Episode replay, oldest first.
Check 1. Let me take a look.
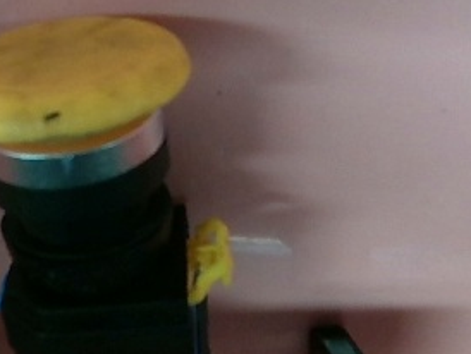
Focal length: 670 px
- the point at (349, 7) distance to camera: 11.7 cm
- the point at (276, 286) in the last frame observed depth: 14.2 cm
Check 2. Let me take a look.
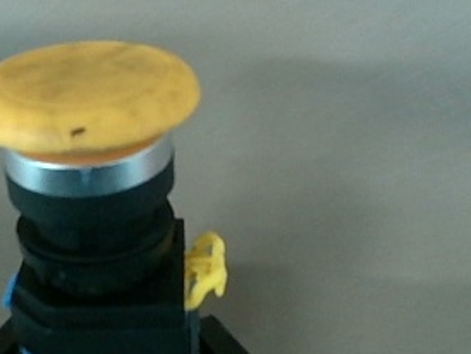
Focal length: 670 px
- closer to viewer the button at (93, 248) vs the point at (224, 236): the button at (93, 248)
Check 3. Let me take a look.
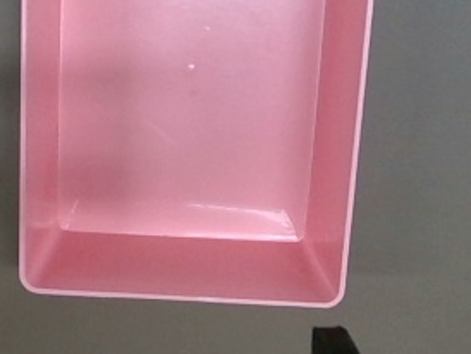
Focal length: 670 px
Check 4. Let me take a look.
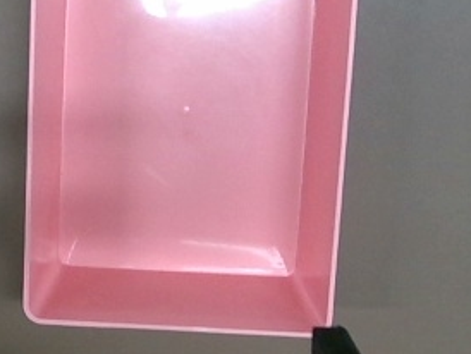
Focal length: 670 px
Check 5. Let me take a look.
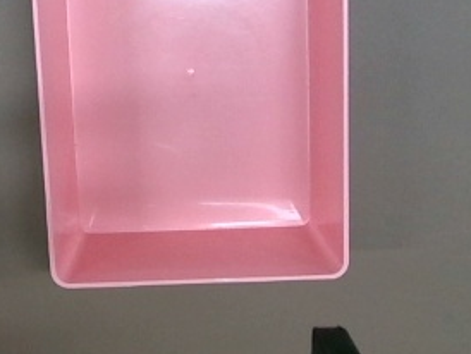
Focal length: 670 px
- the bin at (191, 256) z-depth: 59.5 cm
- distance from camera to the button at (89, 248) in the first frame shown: 10.2 cm
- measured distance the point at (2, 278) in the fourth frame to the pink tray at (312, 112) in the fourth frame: 32.4 cm
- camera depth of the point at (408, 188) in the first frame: 13.4 cm
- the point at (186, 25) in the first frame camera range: 11.7 cm
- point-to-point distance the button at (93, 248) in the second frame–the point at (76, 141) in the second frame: 2.3 cm
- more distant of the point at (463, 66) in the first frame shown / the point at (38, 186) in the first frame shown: the point at (463, 66) in the first frame shown
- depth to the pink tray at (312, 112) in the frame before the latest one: 59.4 cm
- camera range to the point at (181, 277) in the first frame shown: 11.1 cm
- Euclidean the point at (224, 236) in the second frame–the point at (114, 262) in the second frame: 8.9 cm
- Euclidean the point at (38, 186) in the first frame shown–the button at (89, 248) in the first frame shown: 1.4 cm
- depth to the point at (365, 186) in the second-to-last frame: 62.6 cm
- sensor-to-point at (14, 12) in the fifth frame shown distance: 57.8 cm
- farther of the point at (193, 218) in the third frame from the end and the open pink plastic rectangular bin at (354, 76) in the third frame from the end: the point at (193, 218) in the third frame from the end
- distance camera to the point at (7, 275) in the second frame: 20.9 cm
